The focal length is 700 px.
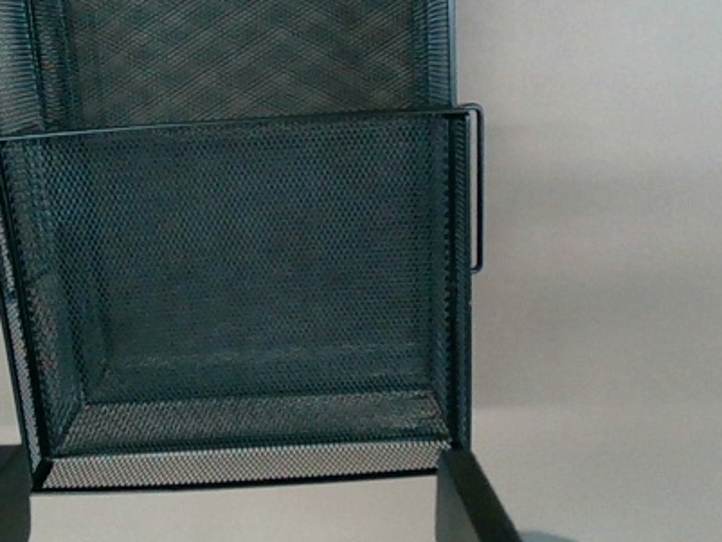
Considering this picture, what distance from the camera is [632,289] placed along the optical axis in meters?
0.540

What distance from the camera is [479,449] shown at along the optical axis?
571mm

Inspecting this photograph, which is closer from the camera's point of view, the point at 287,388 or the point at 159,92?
the point at 159,92

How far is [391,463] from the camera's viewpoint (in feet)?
1.316

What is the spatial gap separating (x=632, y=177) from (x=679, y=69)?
0.079 meters

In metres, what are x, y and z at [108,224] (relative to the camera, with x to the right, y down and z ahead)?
(-0.181, -0.033, 0.483)

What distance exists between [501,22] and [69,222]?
320 millimetres

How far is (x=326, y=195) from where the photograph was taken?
493mm

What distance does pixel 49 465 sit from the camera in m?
0.393

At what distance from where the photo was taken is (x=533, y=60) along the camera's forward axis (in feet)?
1.580

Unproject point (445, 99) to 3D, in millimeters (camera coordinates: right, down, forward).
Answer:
(45, -92, 376)

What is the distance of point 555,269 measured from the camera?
53.0 cm

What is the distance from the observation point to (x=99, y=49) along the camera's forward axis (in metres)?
0.450

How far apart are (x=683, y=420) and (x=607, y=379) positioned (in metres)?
0.072

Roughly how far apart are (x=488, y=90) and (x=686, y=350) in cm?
25.2

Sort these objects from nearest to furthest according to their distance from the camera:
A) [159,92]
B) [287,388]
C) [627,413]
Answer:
[159,92]
[287,388]
[627,413]

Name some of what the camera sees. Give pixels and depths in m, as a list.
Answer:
- basket (227, 247): 0.498 m

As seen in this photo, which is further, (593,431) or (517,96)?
(593,431)
